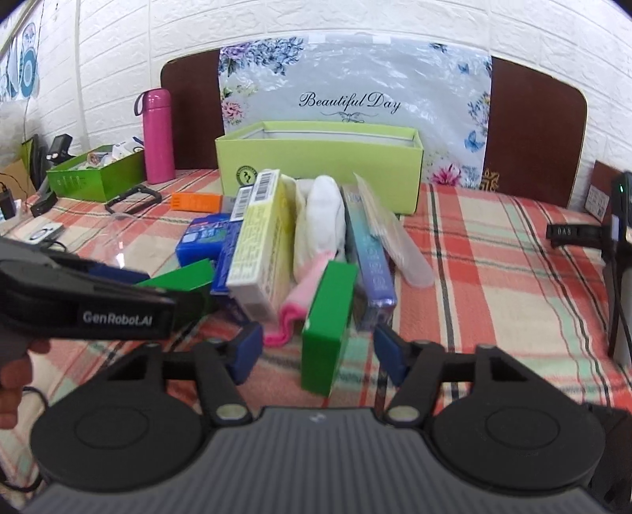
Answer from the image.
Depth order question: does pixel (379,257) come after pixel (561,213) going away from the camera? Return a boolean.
false
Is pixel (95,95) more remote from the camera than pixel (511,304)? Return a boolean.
true
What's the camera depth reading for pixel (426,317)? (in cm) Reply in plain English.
Pixel (426,317) sits about 22.5 centimetres away.
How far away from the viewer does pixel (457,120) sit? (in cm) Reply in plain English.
Approximately 41.1 centimetres.
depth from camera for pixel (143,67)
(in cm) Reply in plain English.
Its depth is about 49.5 centimetres.
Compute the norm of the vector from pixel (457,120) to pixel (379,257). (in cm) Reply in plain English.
Just about 34.9 centimetres.
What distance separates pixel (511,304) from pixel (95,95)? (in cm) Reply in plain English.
They're about 100.3 centimetres apart.
